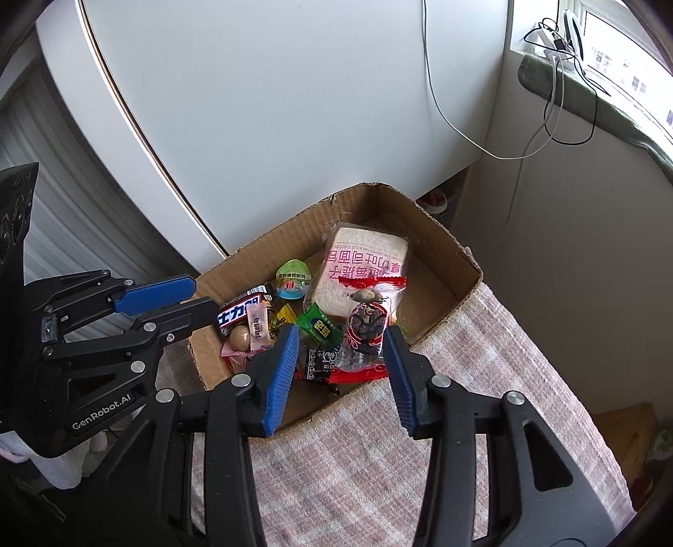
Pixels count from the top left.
<question>Find the distance between pixel <309, 103> and the camera. (Unit: inches)</question>
<answer>9.2 inches</answer>
<question>Which sits in front relative to the camera, pixel <331, 92> or pixel <284, 68>?</question>
<answer>pixel <284, 68></answer>
<question>Less than 7.5 inches from the camera: is that where pixel <381, 244> is?</question>
<answer>nope</answer>
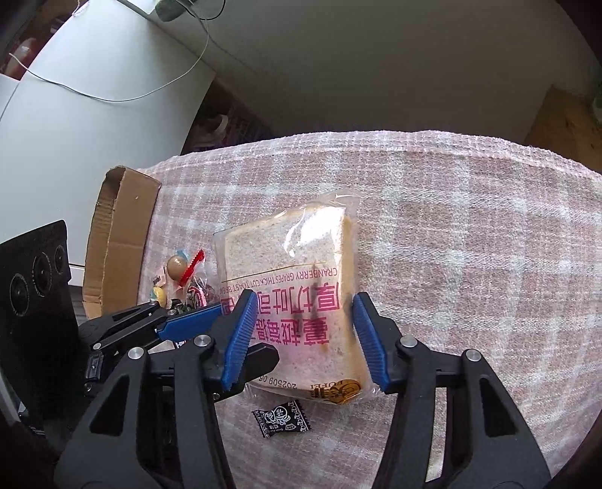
<question>Find the distance between pixel <353, 110> and the camera. (Unit: inches)</question>
<answer>24.7 inches</answer>
<question>Which sits in front relative to the camera, pixel <256, 307> or pixel <352, 86>?</question>
<answer>pixel <256, 307></answer>
<question>Less than 70 inches from the camera: is that where pixel <359, 130> is?</question>
<answer>yep</answer>
